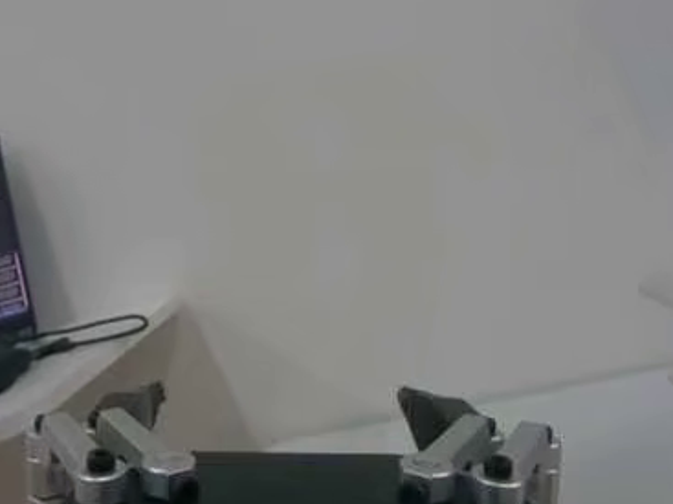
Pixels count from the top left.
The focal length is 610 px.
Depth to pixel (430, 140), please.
69.2 cm
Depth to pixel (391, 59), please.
68.4 cm
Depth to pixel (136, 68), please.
71.4 cm
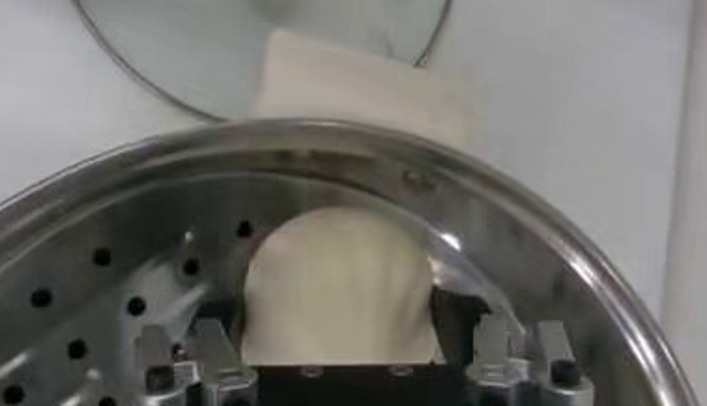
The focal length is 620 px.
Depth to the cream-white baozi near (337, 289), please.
23.5 cm
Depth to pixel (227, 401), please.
15.1 cm
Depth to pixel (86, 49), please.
38.1 cm
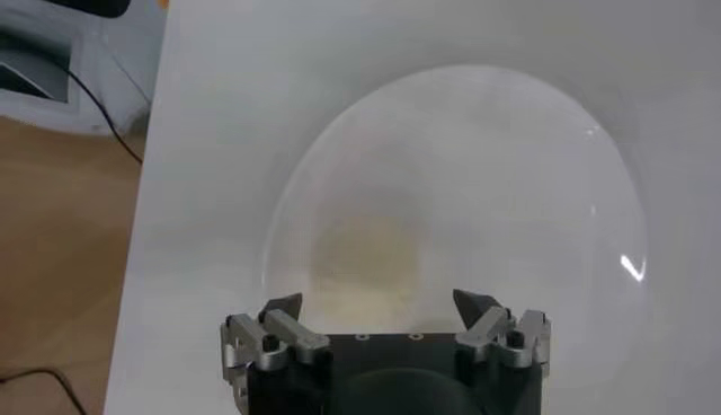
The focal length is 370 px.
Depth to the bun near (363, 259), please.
28.2 cm
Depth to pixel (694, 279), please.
35.3 cm
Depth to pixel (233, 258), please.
26.9 cm
